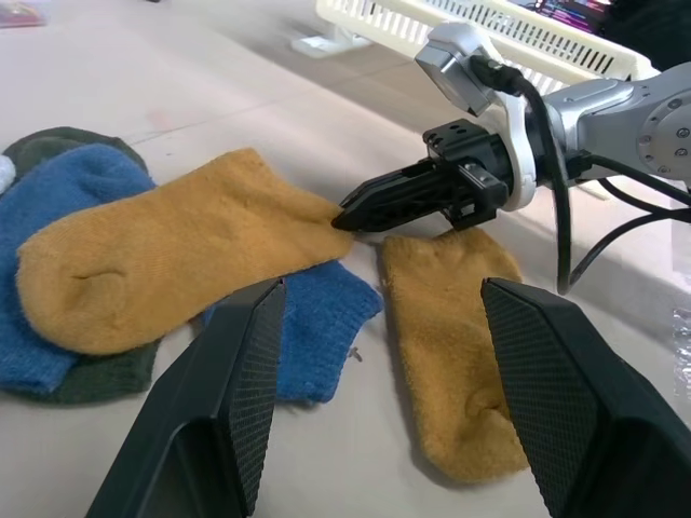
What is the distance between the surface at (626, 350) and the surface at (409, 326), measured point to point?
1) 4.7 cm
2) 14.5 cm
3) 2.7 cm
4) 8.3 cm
2) 14.5 cm
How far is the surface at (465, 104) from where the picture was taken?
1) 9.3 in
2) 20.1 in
1) 9.3 in
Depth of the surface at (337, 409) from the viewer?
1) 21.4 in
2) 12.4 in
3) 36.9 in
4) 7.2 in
4) 7.2 in
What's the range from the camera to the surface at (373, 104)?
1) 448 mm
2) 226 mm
1) 448 mm
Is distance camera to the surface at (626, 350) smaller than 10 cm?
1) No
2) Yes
1) No
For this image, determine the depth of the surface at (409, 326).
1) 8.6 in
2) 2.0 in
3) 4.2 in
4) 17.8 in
1) 8.6 in
